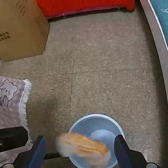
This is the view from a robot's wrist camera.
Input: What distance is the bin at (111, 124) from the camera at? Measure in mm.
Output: 620
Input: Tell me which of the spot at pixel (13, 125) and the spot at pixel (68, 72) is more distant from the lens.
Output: spot at pixel (68, 72)
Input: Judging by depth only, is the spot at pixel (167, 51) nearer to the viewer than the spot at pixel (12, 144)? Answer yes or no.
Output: no
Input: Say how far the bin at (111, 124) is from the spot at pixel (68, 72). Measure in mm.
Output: 549
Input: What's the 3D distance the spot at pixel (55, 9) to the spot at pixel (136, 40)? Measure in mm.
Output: 708
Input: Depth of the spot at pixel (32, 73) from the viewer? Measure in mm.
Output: 1125
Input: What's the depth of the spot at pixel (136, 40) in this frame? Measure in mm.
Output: 1048
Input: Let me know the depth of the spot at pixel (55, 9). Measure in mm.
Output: 1165
